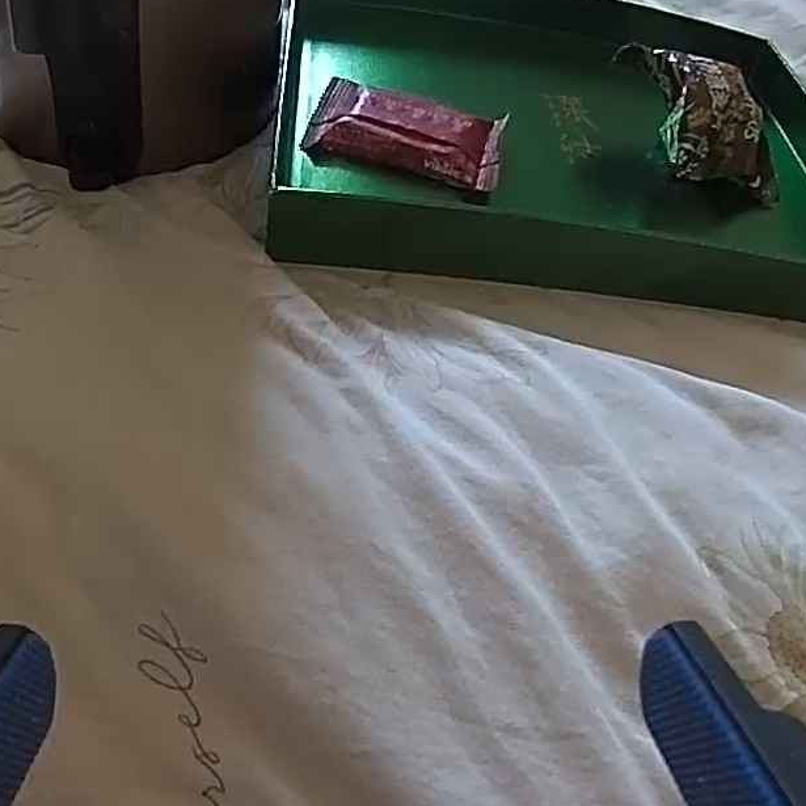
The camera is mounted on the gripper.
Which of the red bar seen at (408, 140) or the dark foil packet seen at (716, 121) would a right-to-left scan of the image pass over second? The red bar
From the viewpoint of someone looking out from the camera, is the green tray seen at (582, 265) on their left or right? Right
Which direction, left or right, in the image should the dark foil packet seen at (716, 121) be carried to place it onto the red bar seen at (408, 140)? Left
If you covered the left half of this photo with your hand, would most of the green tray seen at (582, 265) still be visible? Yes
